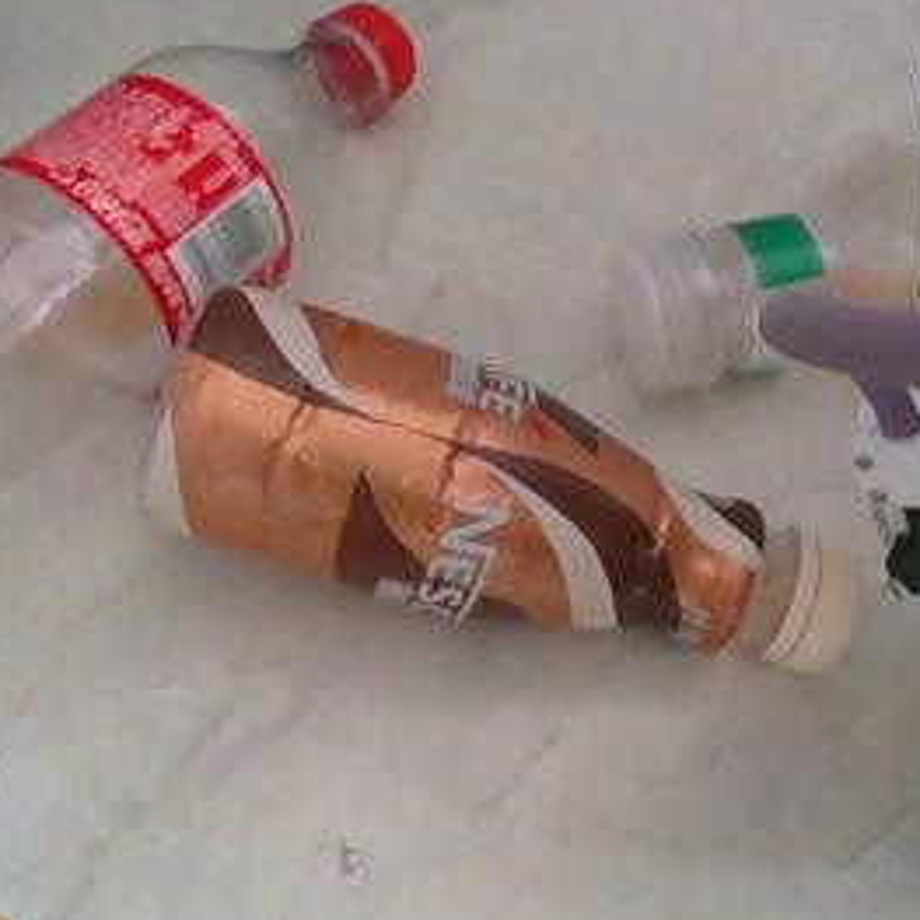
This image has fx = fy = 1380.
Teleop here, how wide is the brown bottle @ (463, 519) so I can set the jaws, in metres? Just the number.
0.052

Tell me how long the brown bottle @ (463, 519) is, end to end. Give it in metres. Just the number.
0.163

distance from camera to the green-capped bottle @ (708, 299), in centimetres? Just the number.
34.9

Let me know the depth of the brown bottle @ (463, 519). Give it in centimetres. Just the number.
28.8

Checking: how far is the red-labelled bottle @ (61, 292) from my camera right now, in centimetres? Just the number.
30.3

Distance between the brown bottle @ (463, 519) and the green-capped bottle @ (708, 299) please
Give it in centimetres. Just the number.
9.8

